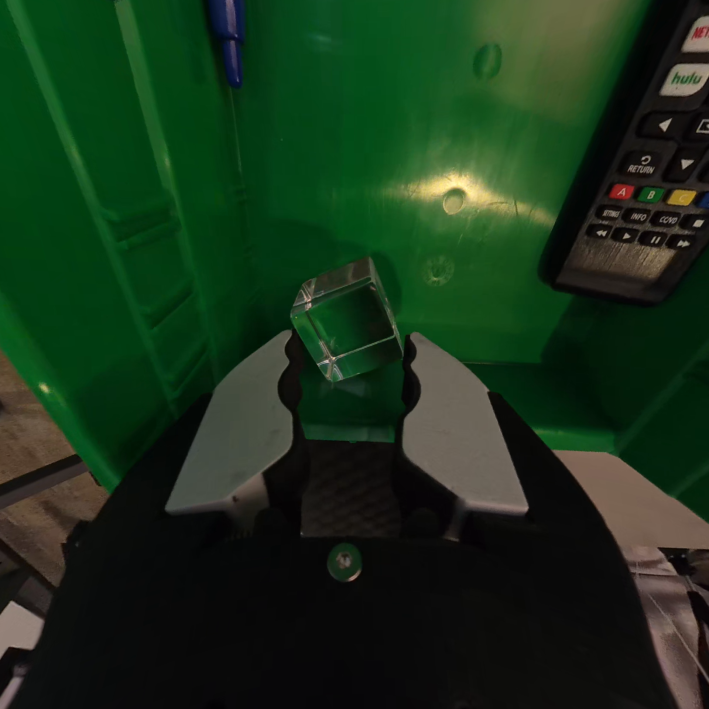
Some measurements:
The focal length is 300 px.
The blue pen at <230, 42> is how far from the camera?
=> 93 millimetres.
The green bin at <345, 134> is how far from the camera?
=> 117 millimetres.
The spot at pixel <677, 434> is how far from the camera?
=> 125 millimetres.
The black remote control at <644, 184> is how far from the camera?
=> 111 millimetres.
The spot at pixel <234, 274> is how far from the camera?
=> 128 millimetres.
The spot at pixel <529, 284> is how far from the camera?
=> 153 millimetres.
